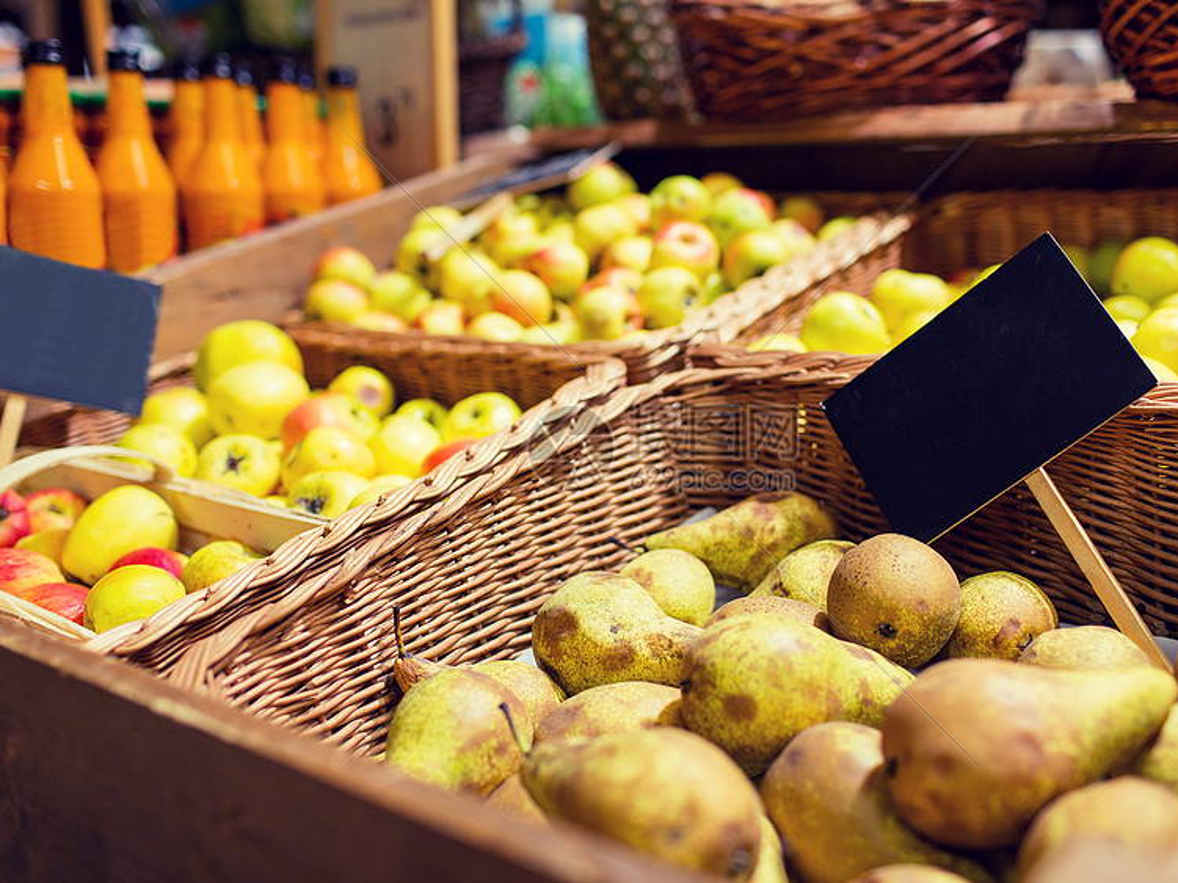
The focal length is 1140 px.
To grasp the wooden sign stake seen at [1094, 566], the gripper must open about 1.1 centimetres.
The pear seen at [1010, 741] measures 6.3 centimetres across.
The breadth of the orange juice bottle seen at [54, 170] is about 6.6 centimetres.
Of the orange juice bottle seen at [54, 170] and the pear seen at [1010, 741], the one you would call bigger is the orange juice bottle.
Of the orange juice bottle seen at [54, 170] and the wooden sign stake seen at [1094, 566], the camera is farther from the orange juice bottle.
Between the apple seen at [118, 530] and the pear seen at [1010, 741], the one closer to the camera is the pear.
